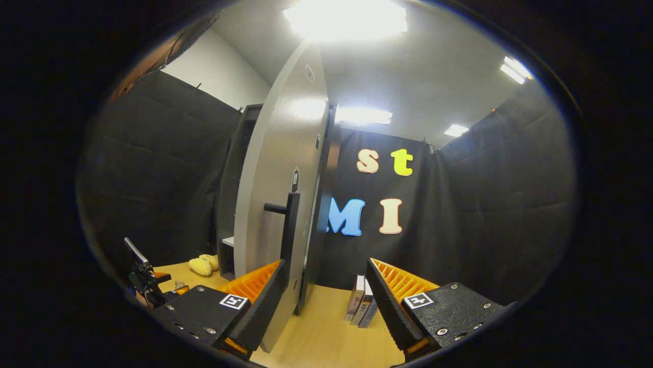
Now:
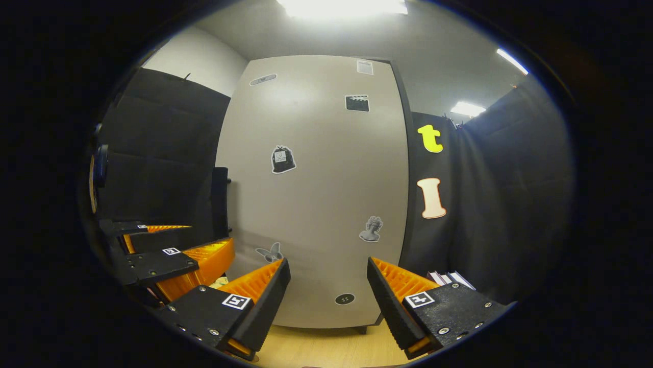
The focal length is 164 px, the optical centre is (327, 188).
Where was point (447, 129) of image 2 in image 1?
[422, 153]
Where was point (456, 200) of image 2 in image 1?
[414, 220]
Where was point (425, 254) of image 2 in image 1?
hidden
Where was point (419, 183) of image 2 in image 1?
[382, 202]
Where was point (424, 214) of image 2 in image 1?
[381, 230]
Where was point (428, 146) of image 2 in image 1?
[398, 169]
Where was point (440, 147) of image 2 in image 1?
[409, 171]
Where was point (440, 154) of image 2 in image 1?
[408, 177]
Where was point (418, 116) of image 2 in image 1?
[396, 140]
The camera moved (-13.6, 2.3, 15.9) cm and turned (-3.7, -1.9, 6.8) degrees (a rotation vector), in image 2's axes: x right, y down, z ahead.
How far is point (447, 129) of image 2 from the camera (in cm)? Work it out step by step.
Match in image 1: (422, 153)
Lens distortion: too large to triangulate
Estimated depth ~ 84.3 cm
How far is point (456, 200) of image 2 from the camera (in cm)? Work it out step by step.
Match in image 1: (414, 220)
Lens distortion: too large to triangulate
Estimated depth ~ 68.9 cm
